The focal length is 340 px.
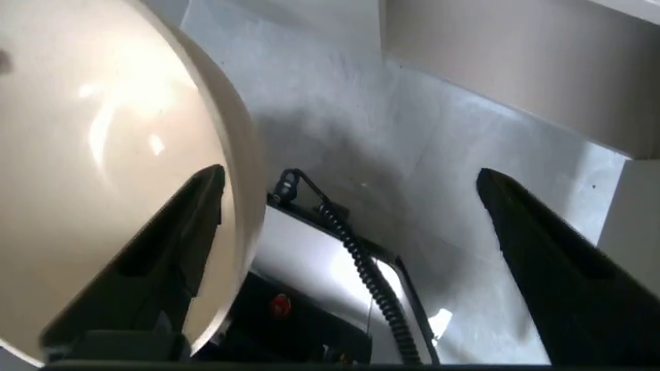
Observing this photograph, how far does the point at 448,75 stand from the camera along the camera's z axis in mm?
508

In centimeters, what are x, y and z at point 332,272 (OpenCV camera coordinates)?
(0.6, 11.4, 44.3)

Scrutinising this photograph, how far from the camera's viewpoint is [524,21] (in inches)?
18.87

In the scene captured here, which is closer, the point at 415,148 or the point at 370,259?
the point at 370,259

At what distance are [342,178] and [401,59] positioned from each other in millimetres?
260

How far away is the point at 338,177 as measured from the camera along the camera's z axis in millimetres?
685

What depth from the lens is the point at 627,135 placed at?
47.0cm

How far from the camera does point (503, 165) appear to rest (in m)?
0.62

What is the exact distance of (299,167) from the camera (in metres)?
0.70

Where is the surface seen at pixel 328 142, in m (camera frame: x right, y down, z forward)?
(0.001, -0.087, 0.682)

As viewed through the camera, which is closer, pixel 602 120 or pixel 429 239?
pixel 602 120

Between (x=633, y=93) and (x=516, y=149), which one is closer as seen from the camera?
(x=633, y=93)

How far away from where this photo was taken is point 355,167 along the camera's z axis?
677 mm

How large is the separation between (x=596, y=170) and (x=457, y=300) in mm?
345

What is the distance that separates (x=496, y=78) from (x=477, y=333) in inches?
19.20

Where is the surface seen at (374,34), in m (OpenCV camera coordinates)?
(0.053, -0.172, 0.381)

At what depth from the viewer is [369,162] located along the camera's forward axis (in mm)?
671

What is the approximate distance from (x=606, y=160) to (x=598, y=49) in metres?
0.22

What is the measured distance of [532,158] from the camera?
61.5cm

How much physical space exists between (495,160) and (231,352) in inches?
21.52

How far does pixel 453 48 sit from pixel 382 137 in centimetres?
21.0
